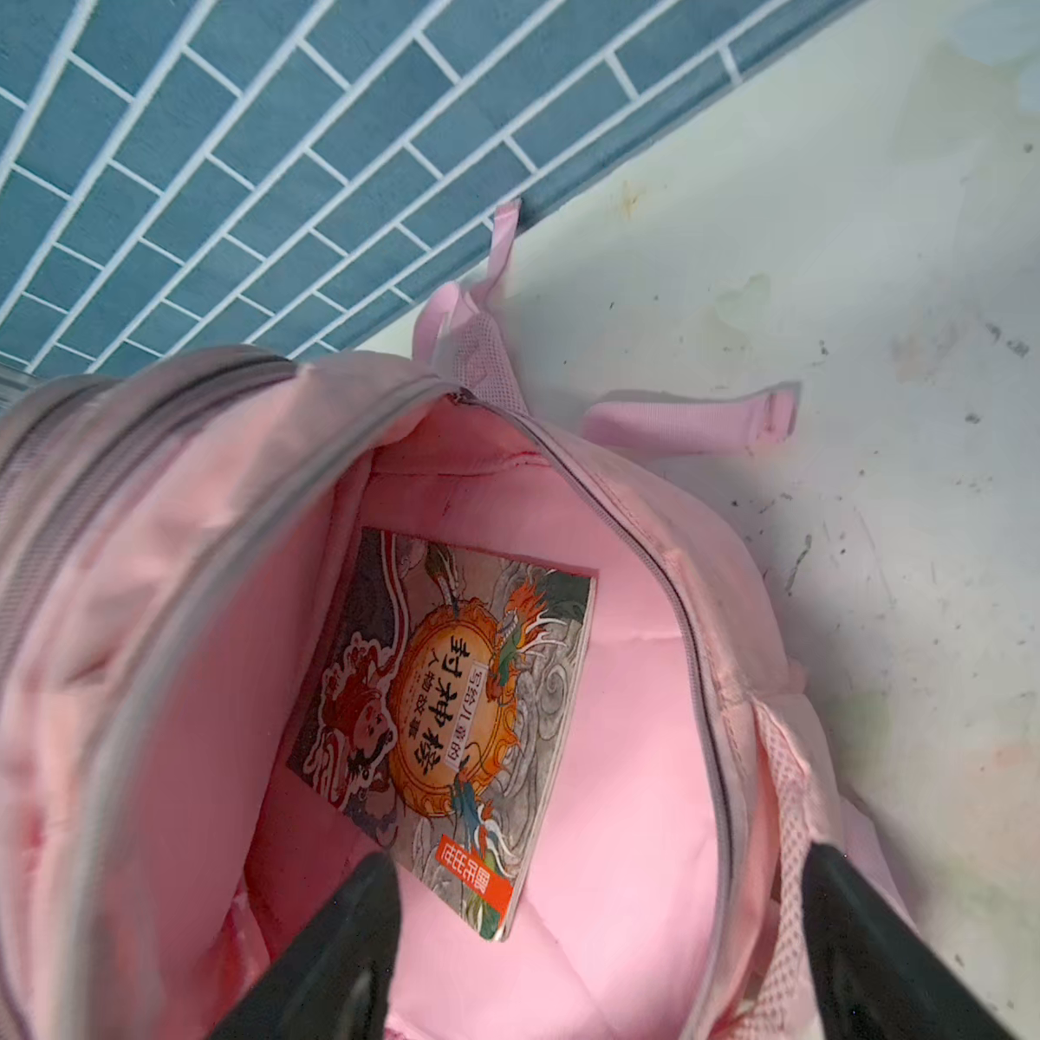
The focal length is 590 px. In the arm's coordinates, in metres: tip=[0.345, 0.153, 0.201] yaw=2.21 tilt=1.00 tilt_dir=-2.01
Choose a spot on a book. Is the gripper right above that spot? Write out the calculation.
Book: at (440, 687)
Spot straight below the gripper: (859, 821)
Gap right in the picture: about -0.117 m
Gap up in the picture: about 0.046 m
Picture right, in the arm's axes = (cos(yaw), sin(yaw)) = (cos(2.21), sin(2.21)) = (-0.597, 0.803)
Picture up, in the arm's axes = (-sin(yaw), cos(yaw)) = (-0.803, -0.597)
Move = gap right * picture right + gap up * picture up = -0.117 * (-0.597, 0.803) + 0.046 * (-0.803, -0.597) = (0.033, -0.121) m
Goal = tip + move = (0.345, 0.153) + (0.033, -0.121) = (0.378, 0.032) m
Distance to move = sqrt(0.033^2 + (-0.121)^2) = 0.125 m
Lined up (within 0.02 m)? 0.125 >= 0.02, so no
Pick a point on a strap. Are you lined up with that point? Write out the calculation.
Strap: at (654, 427)
Spot straight below the gripper: (859, 821)
Gap right in the picture: about -0.081 m
Gap up in the picture: about 0.198 m
Picture right, in the arm's axes = (cos(yaw), sin(yaw)) = (cos(2.21), sin(2.21)) = (-0.597, 0.803)
Picture up, in the arm's axes = (-sin(yaw), cos(yaw)) = (-0.803, -0.597)
Move = gap right * picture right + gap up * picture up = -0.081 * (-0.597, 0.803) + 0.198 * (-0.803, -0.597) = (-0.111, -0.183) m
Goal = tip + move = (0.345, 0.153) + (-0.111, -0.183) = (0.234, -0.030) m
Distance to move = sqrt((-0.111)^2 + (-0.183)^2) = 0.214 m
Lined up (within 0.02 m)? 0.214 >= 0.02, so no
